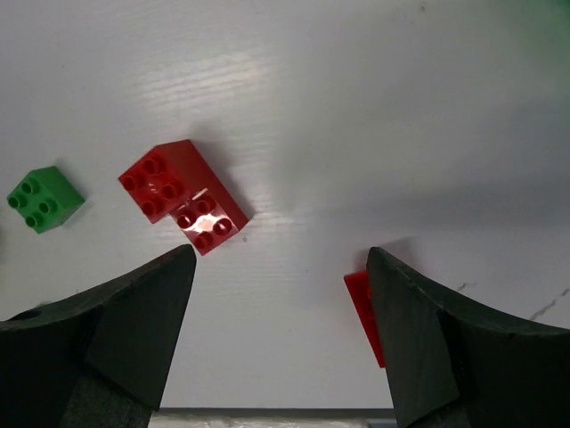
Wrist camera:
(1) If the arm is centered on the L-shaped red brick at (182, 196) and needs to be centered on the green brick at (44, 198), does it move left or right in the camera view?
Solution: left
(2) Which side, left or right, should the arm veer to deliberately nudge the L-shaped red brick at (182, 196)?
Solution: left
